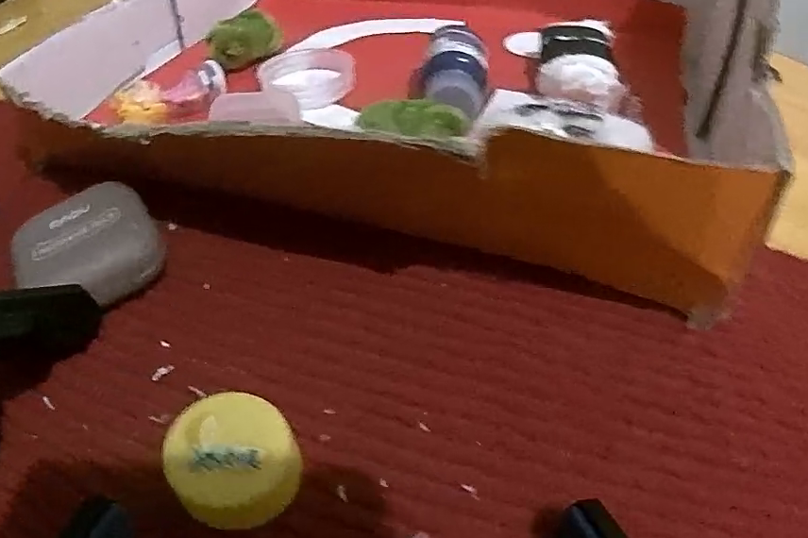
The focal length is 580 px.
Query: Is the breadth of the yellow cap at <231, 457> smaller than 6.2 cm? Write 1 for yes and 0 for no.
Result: 1
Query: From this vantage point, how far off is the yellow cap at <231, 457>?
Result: 12.0 cm
